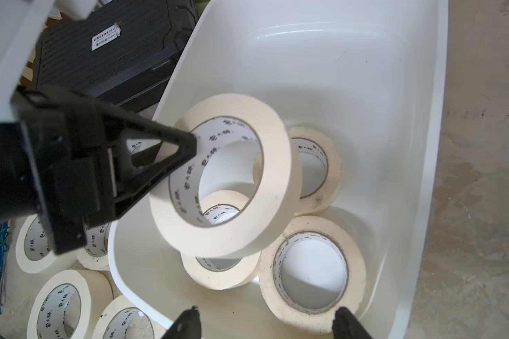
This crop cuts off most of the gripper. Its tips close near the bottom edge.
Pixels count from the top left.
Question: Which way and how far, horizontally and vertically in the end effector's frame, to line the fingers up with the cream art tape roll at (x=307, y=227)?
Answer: Aligning the claw with the cream art tape roll at (x=307, y=227) in the gripper's own frame takes 50 mm to the right and 70 mm down.

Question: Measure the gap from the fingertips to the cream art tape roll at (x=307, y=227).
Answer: The fingertips are 183 mm from the cream art tape roll at (x=307, y=227).

